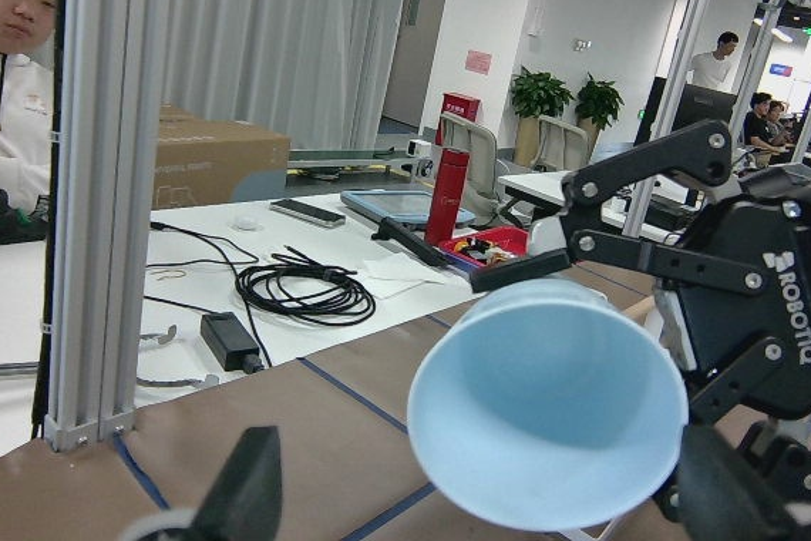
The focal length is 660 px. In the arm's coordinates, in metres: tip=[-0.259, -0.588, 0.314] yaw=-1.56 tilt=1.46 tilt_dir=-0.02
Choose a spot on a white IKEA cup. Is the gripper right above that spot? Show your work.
White IKEA cup: pixel (548, 406)
Going straight down, the gripper lands: below the picture
Gap right in the picture ≈ 0.031 m
Gap up in the picture ≈ 0.060 m
Picture right, in the arm's axes = (cos(yaw), sin(yaw)) = (cos(-1.56), sin(-1.56)) = (0.011, -1.000)
Picture up, in the arm's axes = (-sin(yaw), cos(yaw)) = (1.000, 0.011)
Move = gap right × picture right + gap up × picture up = 0.031 × (0.011, -1.000) + 0.060 × (1.000, 0.011) = (0.060, -0.030) m
New position = tip + move = (-0.259, -0.588) + (0.060, -0.030) = (-0.199, -0.618) m
Distance to move = √(0.060² + (-0.030)²) = 0.067 m
Lined up (within 0.02 m)? 0.067 ≥ 0.02, so no
